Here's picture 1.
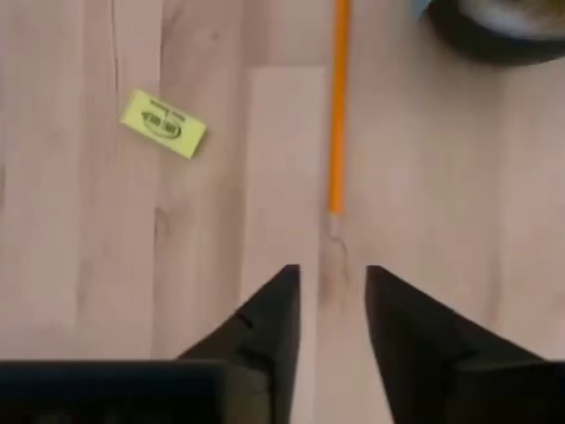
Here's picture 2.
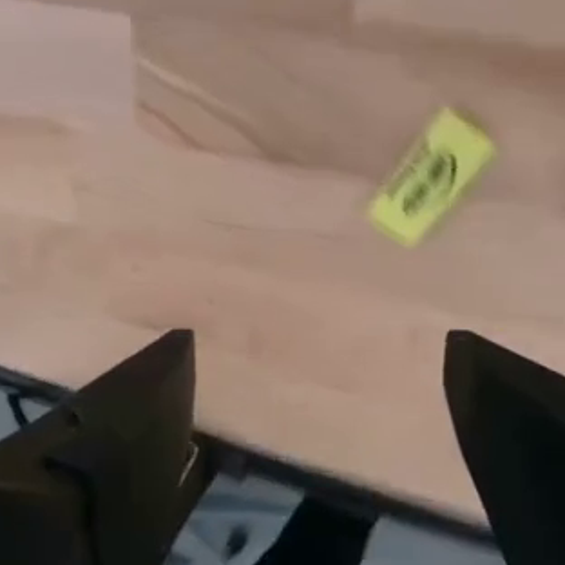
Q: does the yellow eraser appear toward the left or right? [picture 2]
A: right
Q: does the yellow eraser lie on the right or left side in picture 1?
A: left
